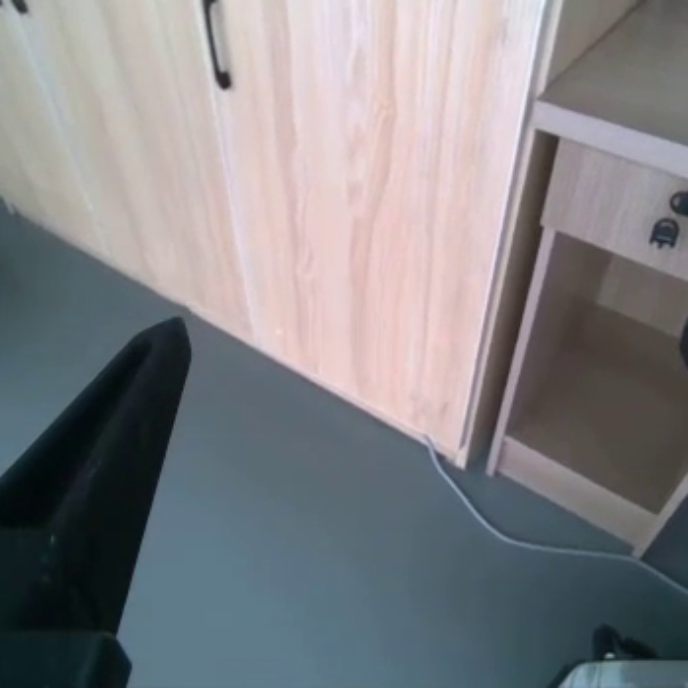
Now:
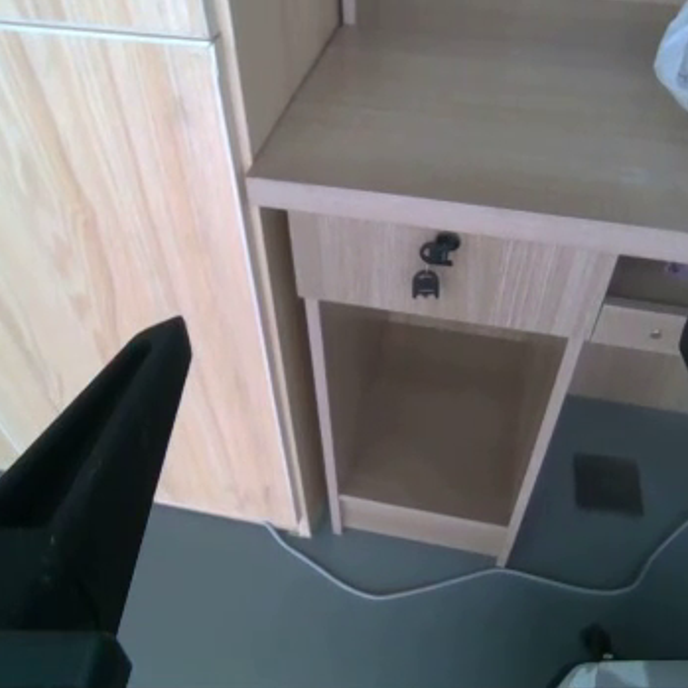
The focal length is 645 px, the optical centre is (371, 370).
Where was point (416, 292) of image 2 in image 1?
[653, 239]
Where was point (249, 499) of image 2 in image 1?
[425, 412]
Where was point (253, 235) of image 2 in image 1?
[522, 155]
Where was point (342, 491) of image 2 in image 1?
[508, 432]
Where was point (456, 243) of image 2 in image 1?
out of view
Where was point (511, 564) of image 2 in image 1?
[647, 559]
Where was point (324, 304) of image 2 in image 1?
[560, 237]
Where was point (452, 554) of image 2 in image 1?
[592, 530]
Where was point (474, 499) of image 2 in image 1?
[630, 481]
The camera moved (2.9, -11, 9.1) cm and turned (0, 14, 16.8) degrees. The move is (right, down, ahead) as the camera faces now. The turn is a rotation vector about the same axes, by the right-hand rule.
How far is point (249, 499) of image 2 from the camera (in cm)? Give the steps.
Same point in image 1: (425, 412)
Lens distortion: small
Corrected for the turn = (425, 412) rotated by (0, -14, -16.8) degrees = (279, 418)
Shift in y = 418 - 499 = -81 px
Pixels from centre = 418 - 370 = 48 px
Depth = (focal length × move down - pixels from centre × move ahead) / shift = (645 × (-11) - 48 × 9.1) / (-81) = (-7095 - 436.8) / (-81) = -7531.8 / (-81) = 93.0 cm
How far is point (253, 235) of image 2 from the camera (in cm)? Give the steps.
Same point in image 1: (522, 155)
Lens distortion: small
Corrected for the turn = (522, 155) rotated by (0, -14, -16.8) degrees = (297, 147)
Shift in y = 147 - 235 = -88 px
Pixels from centre = 147 - 370 = -223 px
Depth = (focal length × move down - pixels from centre × move ahead) / shift = (645 × (-11) - (-223) × 9.1) / (-88) = (-7095 - (-2029.3)) / (-88) = -5065.7 / (-88) = 57.6 cm
